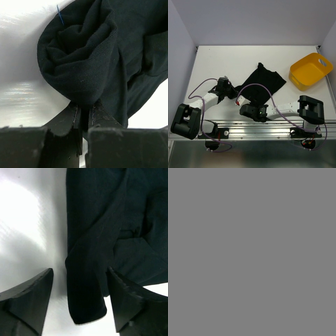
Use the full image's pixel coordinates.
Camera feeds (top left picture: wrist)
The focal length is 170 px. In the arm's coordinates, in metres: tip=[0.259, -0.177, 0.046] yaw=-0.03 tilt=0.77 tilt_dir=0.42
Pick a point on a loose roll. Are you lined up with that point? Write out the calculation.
Loose roll: pixel (80, 59)
Where the gripper would land if lowered straight down: (66, 80)
Gap right in the picture ≈ -0.006 m (as if seen from straight overhead; perspective puts the point's pixel right of the landing spot)
Gap up in the picture ≈ 0.040 m
Picture right, in the arm's axes = (cos(yaw), sin(yaw)) = (cos(-0.03), sin(-0.03)) = (1.000, -0.030)
Picture up, in the arm's axes = (-sin(yaw), cos(yaw)) = (0.030, 1.000)
Move = gap right * picture right + gap up * picture up = -0.006 * (1.000, -0.030) + 0.040 * (0.030, 1.000) = (-0.005, 0.040) m
Goal = tip + move = (0.259, -0.177) + (-0.005, 0.040) = (0.254, -0.137) m
Distance to move = sqrt((-0.005)^2 + 0.040^2) = 0.040 m
Lined up (within 0.02 m)? 0.040 >= 0.02, so no
